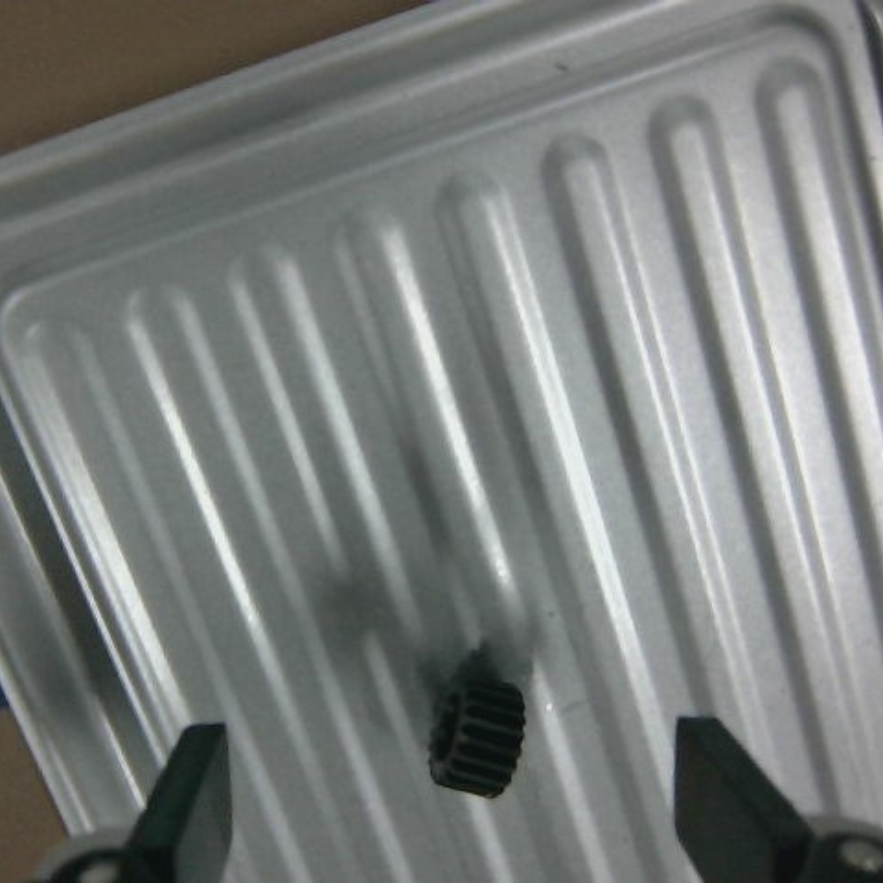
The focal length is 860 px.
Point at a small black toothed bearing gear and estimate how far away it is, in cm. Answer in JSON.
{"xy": [477, 740], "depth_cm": 15.9}
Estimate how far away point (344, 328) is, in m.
0.161
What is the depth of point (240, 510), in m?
0.167
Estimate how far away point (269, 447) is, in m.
0.165
